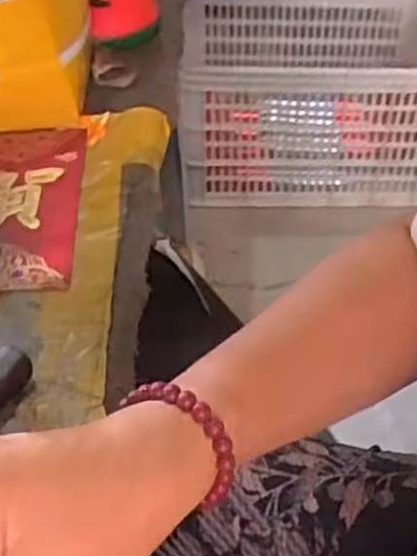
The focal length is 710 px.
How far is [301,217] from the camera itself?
138.4cm

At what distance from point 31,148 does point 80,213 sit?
0.09 m

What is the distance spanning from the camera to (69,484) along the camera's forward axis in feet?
0.80

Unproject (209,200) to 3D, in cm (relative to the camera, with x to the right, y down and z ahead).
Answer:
(0.3, -14.8, 138.9)

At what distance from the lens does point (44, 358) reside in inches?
15.29

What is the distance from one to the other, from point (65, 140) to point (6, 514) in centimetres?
35.7

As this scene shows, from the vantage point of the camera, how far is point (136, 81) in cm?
59.1

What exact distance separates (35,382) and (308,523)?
0.20m

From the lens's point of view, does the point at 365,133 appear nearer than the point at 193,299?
No

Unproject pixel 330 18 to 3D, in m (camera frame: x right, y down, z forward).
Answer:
(0.253, -0.537, 1.492)

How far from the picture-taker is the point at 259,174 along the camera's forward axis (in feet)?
4.49

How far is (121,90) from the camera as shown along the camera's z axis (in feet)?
1.93

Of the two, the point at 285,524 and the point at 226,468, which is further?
the point at 285,524

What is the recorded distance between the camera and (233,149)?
4.356 ft

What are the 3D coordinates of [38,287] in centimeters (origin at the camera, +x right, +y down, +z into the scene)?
(-10.0, 0.6, 43.2)

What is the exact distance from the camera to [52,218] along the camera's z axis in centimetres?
47.5

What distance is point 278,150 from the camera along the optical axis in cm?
135.6

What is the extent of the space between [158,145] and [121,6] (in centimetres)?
18.2

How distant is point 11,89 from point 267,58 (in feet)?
3.58

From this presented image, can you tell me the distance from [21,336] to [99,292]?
0.05 meters

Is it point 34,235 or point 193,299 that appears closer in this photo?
point 34,235

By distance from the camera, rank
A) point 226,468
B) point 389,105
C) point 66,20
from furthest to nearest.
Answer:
1. point 389,105
2. point 66,20
3. point 226,468

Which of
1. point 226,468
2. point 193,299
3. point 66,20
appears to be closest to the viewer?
point 226,468
